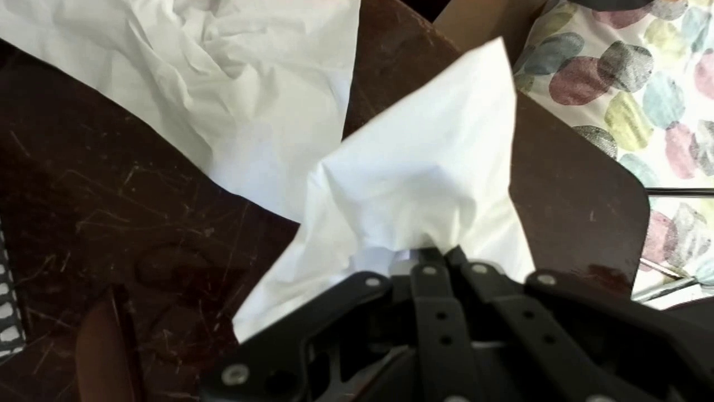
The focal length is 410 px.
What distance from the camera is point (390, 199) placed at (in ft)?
0.461

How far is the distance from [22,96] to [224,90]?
0.099 metres

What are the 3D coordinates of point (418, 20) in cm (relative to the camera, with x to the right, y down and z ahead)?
(4.0, -12.7, 28.4)

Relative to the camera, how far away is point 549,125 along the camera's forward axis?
30.7cm

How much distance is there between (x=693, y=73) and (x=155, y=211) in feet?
4.131

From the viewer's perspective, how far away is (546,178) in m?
0.297

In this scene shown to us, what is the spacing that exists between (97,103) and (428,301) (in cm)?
20.6

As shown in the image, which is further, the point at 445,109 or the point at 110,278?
the point at 110,278

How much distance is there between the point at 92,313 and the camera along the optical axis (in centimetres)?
19.6

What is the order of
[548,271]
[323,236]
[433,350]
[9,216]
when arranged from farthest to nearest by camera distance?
[9,216], [323,236], [548,271], [433,350]

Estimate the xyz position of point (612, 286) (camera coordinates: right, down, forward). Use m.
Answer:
(0.183, 0.060, 0.297)

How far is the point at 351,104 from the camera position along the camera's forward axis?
0.258 m

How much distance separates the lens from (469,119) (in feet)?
0.436

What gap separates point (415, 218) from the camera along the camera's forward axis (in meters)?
0.142

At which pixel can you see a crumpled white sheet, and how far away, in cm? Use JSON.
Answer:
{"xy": [251, 112], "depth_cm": 21.8}

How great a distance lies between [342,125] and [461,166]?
130 mm

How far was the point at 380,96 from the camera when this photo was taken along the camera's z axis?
0.265m

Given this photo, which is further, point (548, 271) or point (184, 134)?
point (184, 134)
